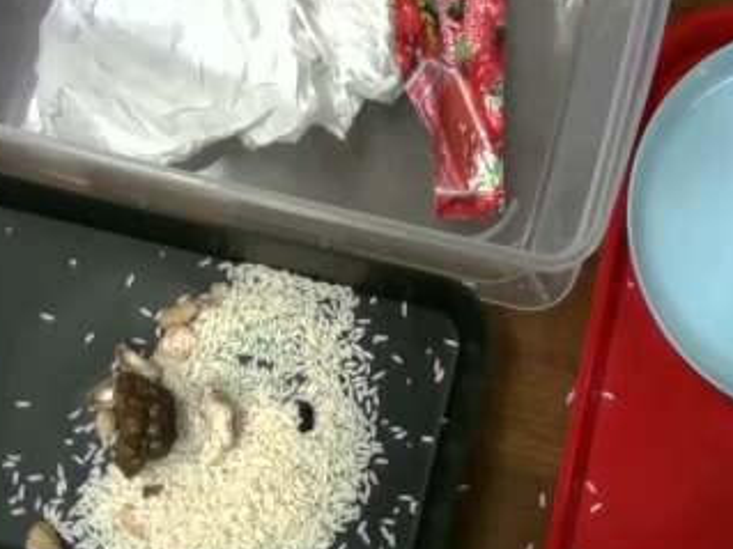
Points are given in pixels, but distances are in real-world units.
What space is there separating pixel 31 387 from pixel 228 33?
181 mm

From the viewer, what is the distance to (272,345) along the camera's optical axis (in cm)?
34.6

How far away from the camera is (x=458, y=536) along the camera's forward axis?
33.3 centimetres

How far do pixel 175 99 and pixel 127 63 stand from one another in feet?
0.10

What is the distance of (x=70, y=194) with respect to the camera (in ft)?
1.12

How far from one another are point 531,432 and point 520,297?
6.4cm

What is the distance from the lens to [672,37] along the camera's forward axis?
34.5cm

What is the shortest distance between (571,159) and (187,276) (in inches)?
7.30

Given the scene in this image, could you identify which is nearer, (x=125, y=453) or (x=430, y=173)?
(x=125, y=453)

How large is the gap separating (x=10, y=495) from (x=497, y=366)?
0.746 feet

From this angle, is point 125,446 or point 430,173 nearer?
point 125,446

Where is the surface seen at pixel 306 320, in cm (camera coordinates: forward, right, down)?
(34.7, -2.6, 2.2)

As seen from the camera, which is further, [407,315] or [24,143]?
[407,315]

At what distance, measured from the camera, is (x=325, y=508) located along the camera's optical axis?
1.099ft

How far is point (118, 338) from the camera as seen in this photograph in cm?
35.1

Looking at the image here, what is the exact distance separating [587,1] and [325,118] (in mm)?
141

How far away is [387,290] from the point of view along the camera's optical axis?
0.34 metres

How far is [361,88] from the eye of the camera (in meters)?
0.34

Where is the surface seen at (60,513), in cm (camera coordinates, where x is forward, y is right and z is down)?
(34.2, -13.6, 10.8)

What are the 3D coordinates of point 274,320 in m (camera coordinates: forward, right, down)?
(0.347, -0.041, 0.022)

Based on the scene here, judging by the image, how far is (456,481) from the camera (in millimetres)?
325
